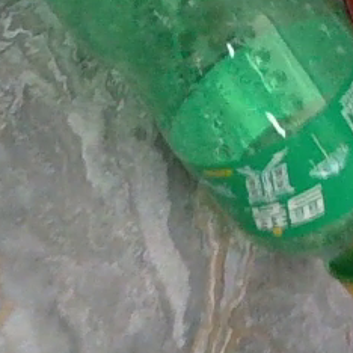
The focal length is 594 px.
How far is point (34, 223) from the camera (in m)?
0.16
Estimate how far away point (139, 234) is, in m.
0.18
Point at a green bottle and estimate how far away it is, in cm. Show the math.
Location: (252, 102)
Edge pixels: (167, 142), (342, 9)
Size in pixels = √((342 - 167)² + (142 - 9)²) = 220 px
Real size ≈ 5.7 cm
Distance from the camera = focal length × real size / size in pixels = 594 × 5.7 / 220 = 15.4 cm
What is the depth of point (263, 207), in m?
0.16
